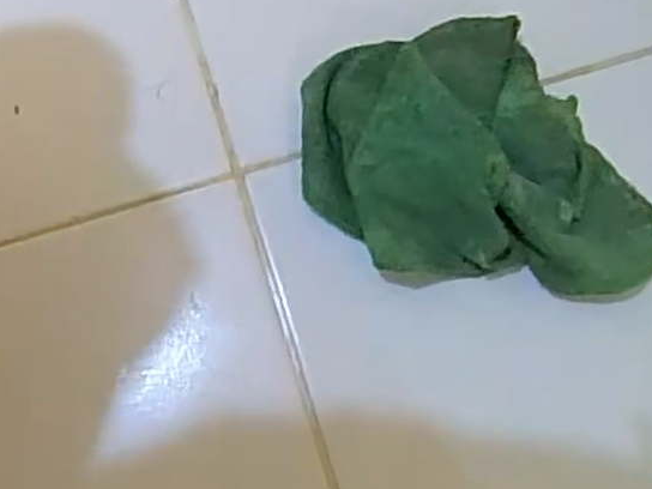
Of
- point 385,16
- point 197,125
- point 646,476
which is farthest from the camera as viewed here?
point 385,16

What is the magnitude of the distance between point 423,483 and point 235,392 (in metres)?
0.121

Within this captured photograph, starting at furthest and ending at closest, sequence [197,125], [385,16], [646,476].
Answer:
1. [385,16]
2. [197,125]
3. [646,476]

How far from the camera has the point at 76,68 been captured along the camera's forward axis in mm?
487

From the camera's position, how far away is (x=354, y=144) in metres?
0.447

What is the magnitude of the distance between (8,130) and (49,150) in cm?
2.6

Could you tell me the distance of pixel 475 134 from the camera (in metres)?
0.425

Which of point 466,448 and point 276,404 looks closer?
point 466,448

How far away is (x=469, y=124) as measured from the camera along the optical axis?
0.425 m

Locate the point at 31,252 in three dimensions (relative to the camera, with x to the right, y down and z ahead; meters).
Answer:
(-0.159, 0.004, 0.475)

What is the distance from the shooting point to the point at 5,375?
1.593 feet

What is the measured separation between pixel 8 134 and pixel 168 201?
9.7cm

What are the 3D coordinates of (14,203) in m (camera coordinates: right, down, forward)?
(-0.169, -0.023, 0.477)

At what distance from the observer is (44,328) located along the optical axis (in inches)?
19.18

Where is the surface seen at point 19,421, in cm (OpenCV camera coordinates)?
(-17.1, 9.9, 48.8)

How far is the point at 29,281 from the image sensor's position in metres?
0.480

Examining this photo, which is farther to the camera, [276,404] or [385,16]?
[385,16]

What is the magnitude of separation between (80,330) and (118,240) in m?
0.057

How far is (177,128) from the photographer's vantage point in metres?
0.483

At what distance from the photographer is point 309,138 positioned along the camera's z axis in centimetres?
46.1

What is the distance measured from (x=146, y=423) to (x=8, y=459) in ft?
0.256

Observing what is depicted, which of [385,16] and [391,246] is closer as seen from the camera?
[391,246]

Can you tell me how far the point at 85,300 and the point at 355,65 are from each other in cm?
19.5
